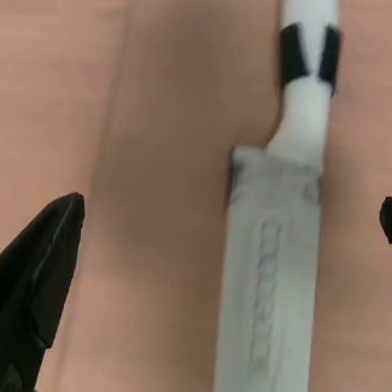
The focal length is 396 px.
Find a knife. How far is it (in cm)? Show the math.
Pixel: (272, 301)
Edges: (227, 208), (320, 216)
Size in the image = √((320 - 227)² + (216 - 208)²) = 93 px
Actual size ≈ 4.7 cm
Depth = focal length × actual size / size in the image = 396 × 4.7 / 93 = 20.0 cm
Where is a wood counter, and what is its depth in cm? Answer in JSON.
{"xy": [4, 98], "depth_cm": 23.2}
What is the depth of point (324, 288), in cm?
20.0
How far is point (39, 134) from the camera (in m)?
0.226
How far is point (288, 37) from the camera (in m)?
0.220
